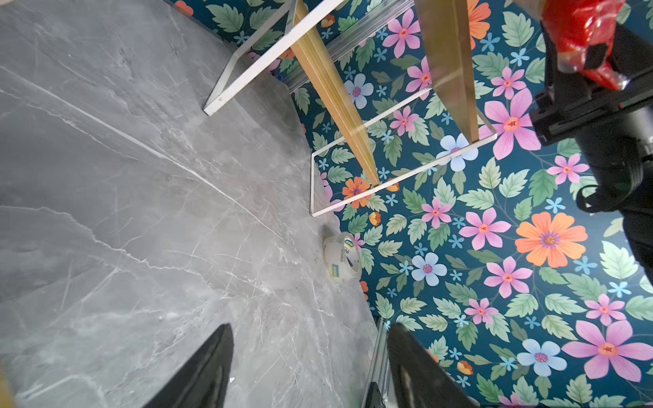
Input: Can you tell how far the spot at (48,88) is from the camera? A rough figure will do.
Output: 185 mm
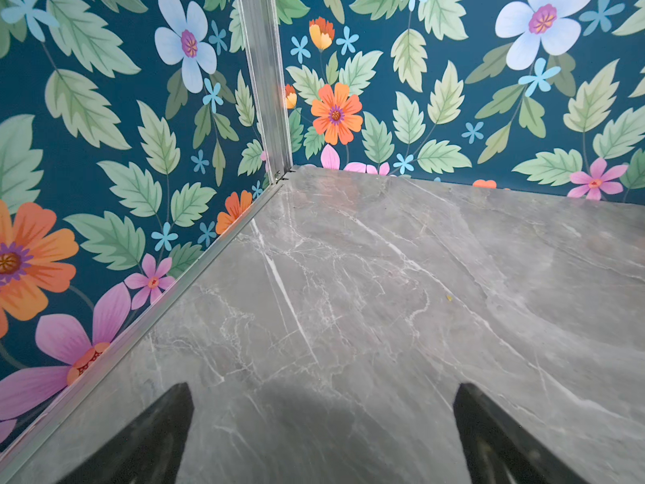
Input: Can you tell how far the spot at (25,276) is from the camera? A rough figure will do.
Output: 215 mm
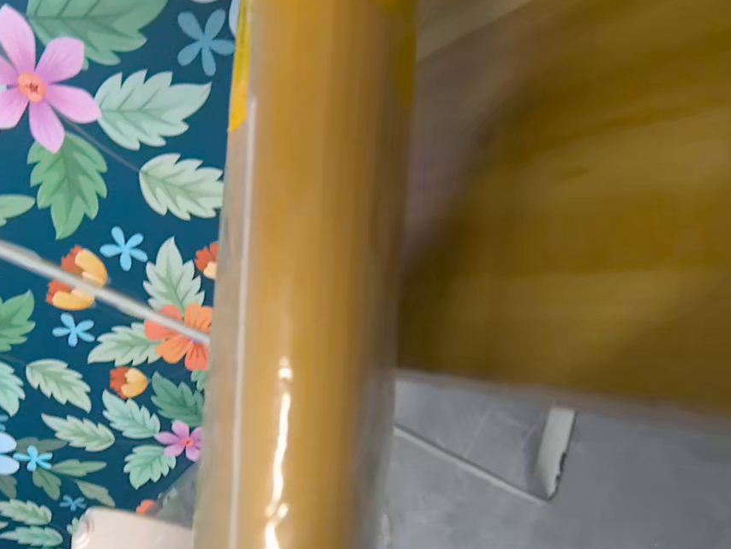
Input: Can you tell how far the spot at (302,195) is from the camera? A rough figure will do.
Output: 65 mm
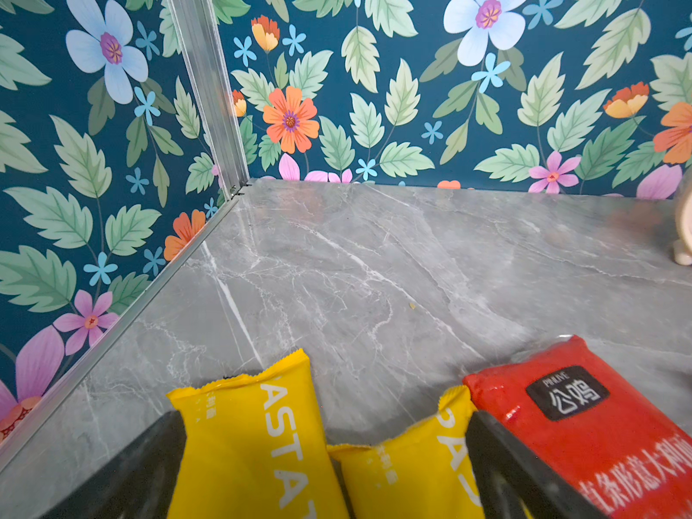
Input: Can you tell how far the spot at (661,68) is from the camera? A rough figure will do.
Output: 341 mm
